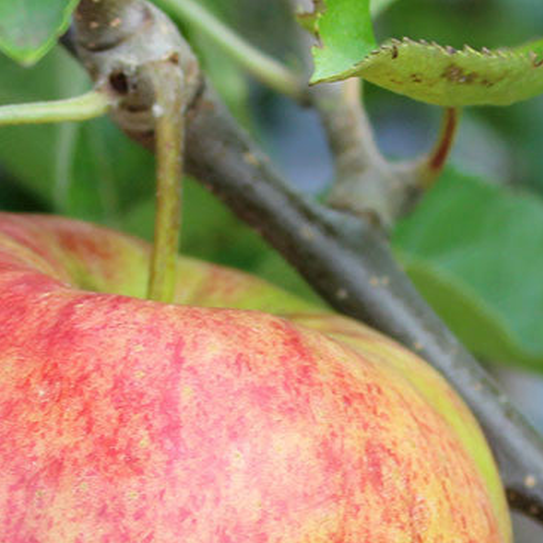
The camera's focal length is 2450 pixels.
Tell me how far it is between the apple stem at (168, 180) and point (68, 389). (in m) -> 0.027 meters
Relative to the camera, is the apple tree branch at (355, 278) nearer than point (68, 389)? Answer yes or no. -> No
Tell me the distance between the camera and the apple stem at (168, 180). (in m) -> 0.233 meters
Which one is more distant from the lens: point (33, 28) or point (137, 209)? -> Point (137, 209)
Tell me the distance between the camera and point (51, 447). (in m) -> 0.217 meters
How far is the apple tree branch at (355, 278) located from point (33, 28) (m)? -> 0.063 meters
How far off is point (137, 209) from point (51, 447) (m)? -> 0.090 meters
